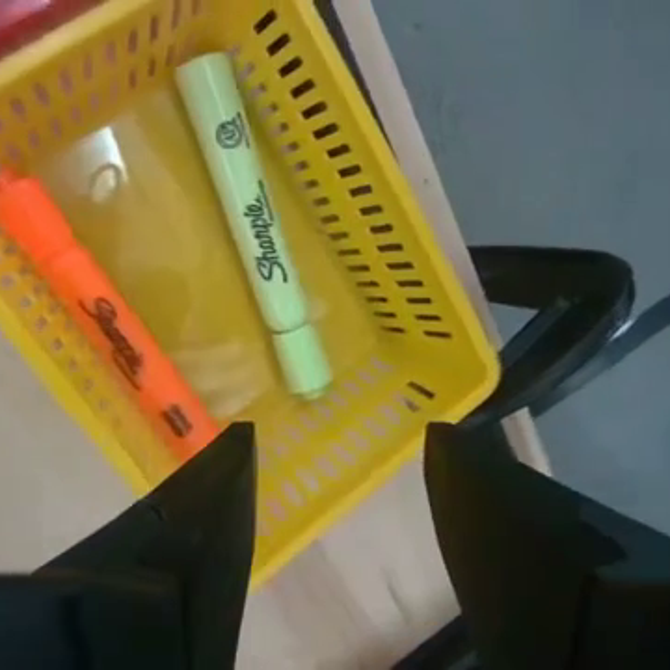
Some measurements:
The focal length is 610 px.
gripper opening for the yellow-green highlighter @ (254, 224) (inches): 0.6
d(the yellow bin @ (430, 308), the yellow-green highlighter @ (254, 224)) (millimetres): 65
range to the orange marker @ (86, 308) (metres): 0.188
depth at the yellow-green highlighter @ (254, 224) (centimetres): 20.3
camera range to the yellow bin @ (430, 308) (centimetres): 19.9
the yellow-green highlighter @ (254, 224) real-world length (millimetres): 121
